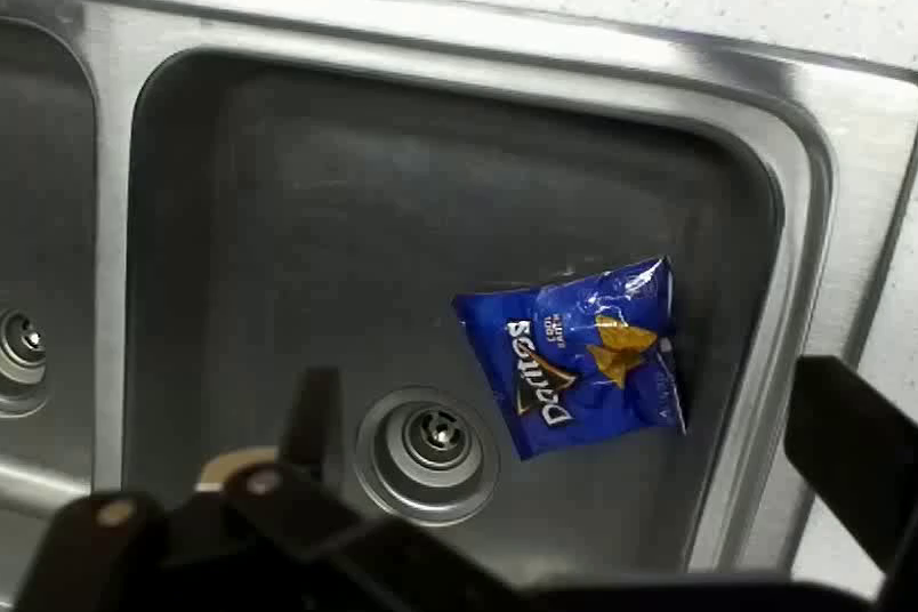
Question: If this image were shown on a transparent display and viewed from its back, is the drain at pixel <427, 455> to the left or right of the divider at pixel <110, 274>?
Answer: left

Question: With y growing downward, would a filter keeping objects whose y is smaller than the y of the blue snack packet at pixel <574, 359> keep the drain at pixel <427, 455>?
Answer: no

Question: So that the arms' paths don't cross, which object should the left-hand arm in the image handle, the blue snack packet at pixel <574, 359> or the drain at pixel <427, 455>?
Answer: the drain

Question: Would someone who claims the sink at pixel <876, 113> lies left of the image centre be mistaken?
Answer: yes

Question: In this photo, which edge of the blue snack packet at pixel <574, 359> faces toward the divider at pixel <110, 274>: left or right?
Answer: left

